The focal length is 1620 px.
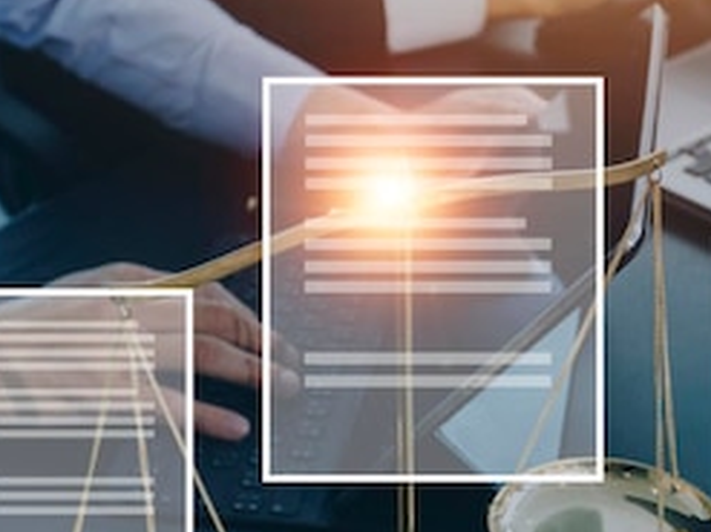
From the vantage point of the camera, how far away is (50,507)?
977 millimetres

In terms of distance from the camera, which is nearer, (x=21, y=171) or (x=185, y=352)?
(x=185, y=352)

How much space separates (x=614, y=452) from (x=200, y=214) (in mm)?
432

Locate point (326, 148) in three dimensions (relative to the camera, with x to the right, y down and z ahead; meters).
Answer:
(-0.02, -0.10, 1.38)

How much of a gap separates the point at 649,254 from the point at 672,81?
320 millimetres

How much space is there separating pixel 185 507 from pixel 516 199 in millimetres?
298

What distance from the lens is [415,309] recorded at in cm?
106

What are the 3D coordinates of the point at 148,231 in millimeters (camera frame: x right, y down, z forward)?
(-161, -27, 1265)

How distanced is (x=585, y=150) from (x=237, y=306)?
27 cm

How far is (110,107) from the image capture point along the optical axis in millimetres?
1666

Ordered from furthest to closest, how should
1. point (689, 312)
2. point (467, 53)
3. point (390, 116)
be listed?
1. point (467, 53)
2. point (390, 116)
3. point (689, 312)

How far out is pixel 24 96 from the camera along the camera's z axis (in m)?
1.74

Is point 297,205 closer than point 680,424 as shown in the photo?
No

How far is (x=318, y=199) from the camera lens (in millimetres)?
1356

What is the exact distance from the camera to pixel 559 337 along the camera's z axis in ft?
2.93

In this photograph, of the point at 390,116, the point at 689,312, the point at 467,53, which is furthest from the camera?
the point at 467,53

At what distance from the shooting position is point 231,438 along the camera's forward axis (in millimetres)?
1014

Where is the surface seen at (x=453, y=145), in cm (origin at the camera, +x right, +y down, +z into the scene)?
(8, -10, 127)

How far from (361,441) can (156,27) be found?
2.06 ft

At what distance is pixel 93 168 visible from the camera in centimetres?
150

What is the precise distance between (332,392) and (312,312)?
0.11m

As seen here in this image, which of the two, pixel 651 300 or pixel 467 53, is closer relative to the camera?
pixel 651 300

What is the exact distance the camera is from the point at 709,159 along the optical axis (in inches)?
51.5
